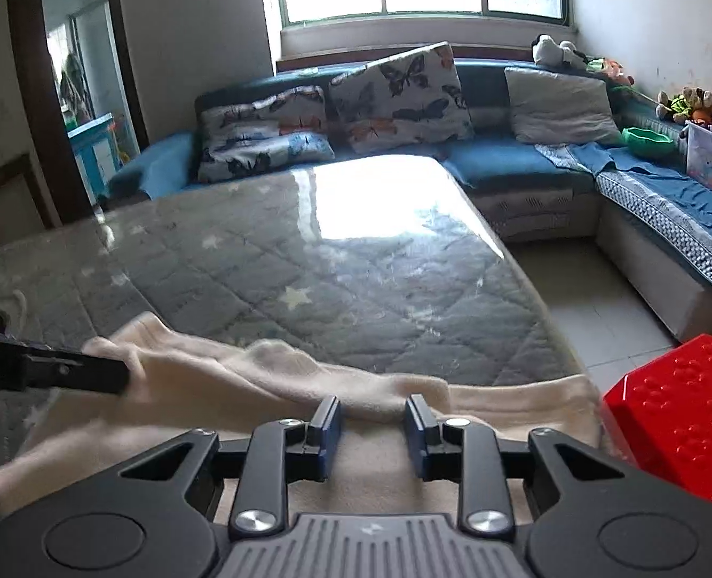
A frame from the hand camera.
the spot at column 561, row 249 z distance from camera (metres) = 1.5
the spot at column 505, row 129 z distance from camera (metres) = 1.8
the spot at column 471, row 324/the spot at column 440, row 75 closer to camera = spot at column 471, row 324
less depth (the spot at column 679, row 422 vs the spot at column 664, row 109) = spot at column 679, row 422
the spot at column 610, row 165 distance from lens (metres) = 1.3
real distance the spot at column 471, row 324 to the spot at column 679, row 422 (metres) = 0.4
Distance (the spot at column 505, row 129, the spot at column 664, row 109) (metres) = 0.9
